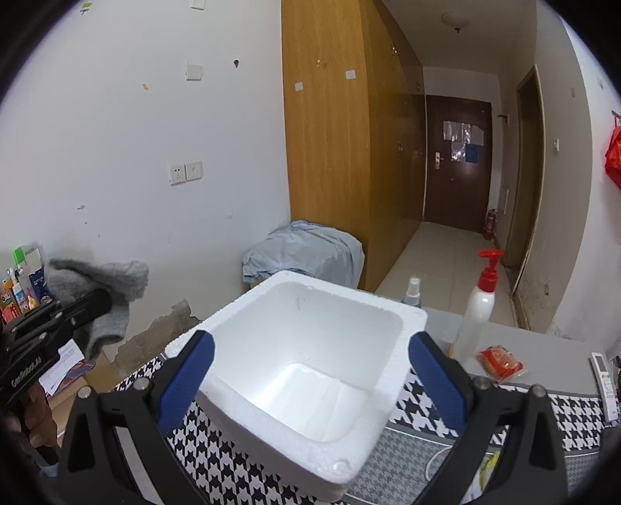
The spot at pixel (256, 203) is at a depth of 1.39 meters.
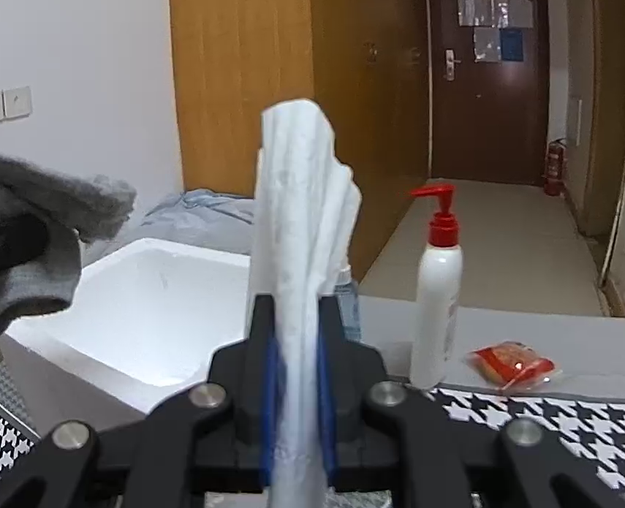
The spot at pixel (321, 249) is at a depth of 0.12 meters.
